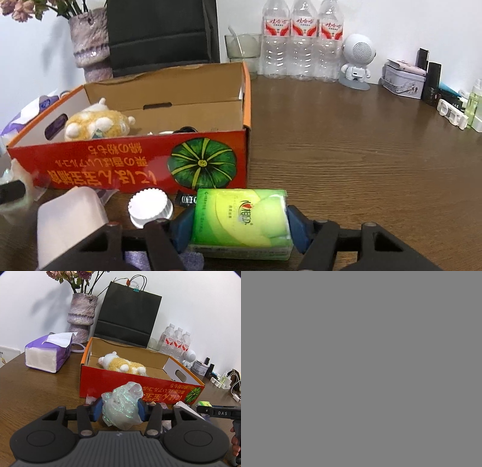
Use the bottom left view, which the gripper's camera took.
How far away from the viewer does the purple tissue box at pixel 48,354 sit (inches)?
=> 8.8in
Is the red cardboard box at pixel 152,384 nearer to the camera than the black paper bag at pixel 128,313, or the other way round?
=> the red cardboard box
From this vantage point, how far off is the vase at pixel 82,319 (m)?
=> 0.442m
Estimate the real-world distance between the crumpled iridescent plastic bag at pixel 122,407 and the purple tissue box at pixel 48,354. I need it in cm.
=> 21.0cm
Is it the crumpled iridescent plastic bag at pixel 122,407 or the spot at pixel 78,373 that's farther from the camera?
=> the spot at pixel 78,373
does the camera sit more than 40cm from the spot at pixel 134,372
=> no
